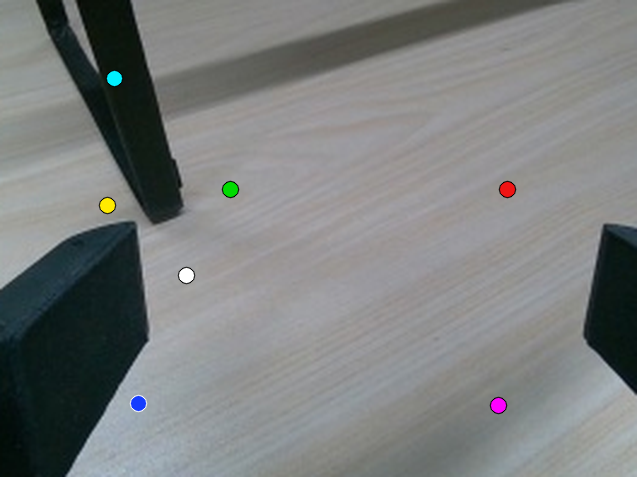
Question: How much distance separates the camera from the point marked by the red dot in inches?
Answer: roughly 8.1 in

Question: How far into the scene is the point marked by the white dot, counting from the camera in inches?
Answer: roughly 6.9 in

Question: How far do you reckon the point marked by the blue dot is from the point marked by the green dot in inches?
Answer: roughly 3.6 in

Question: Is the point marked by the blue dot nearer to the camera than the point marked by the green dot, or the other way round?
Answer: the point marked by the blue dot

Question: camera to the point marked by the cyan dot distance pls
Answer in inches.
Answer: roughly 6.1 in

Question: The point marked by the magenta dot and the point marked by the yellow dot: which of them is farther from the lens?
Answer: the point marked by the yellow dot

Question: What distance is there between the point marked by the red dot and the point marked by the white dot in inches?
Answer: roughly 5.0 in

